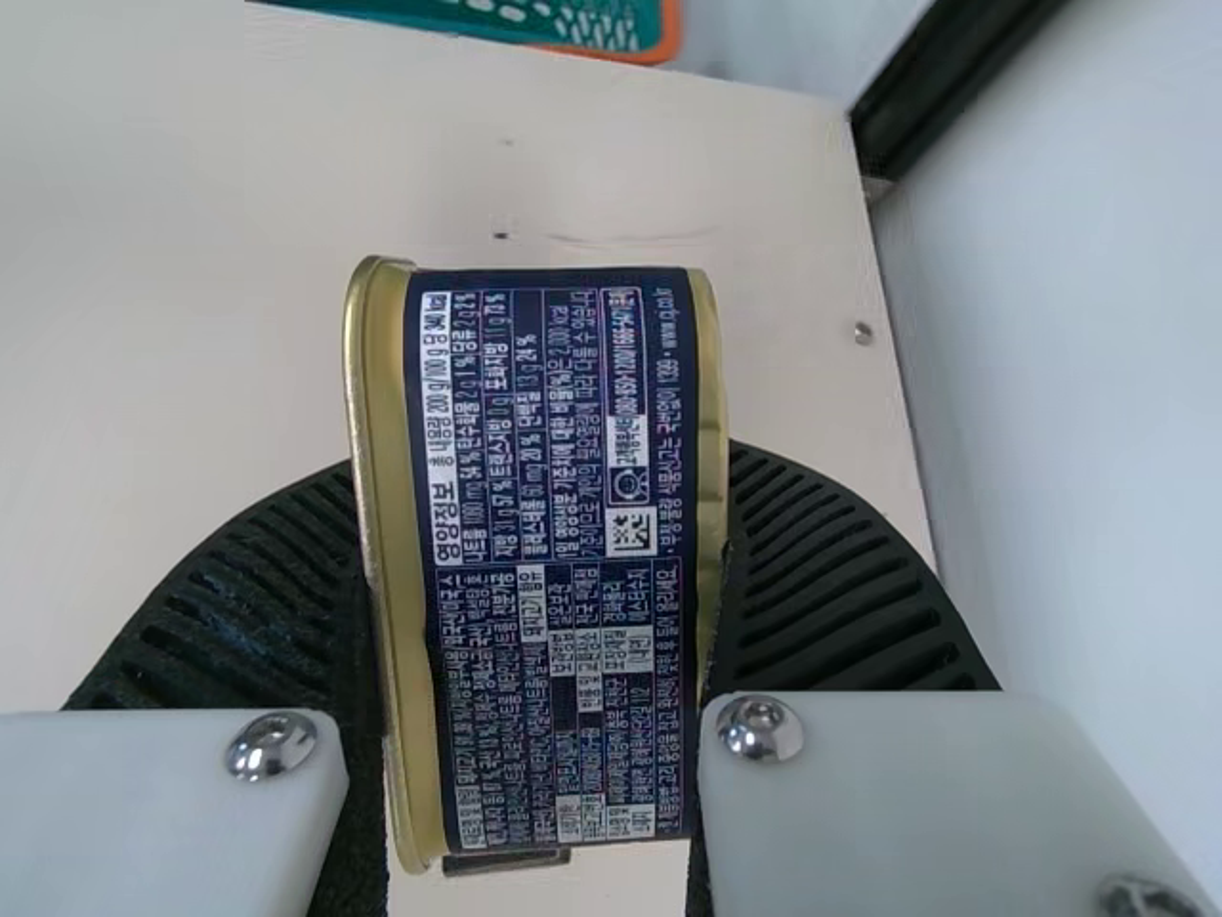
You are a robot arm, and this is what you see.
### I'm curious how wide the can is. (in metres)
About 0.044 metres.

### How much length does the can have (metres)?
0.076 metres.

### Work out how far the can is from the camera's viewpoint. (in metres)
Its depth is about 0.092 metres.

